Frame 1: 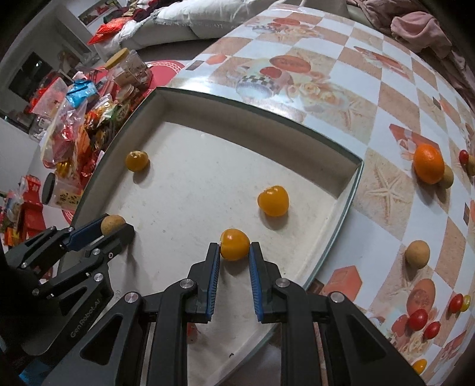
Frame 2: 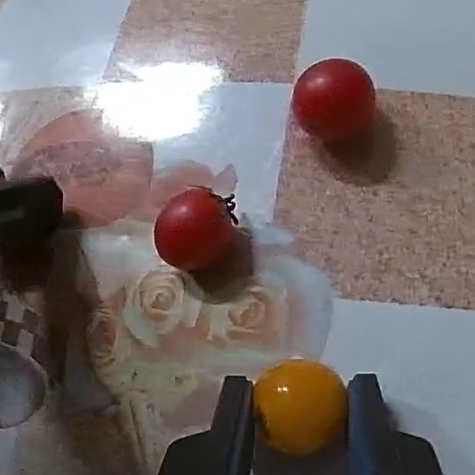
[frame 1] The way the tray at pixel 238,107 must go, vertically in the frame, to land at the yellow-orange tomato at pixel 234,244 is down.
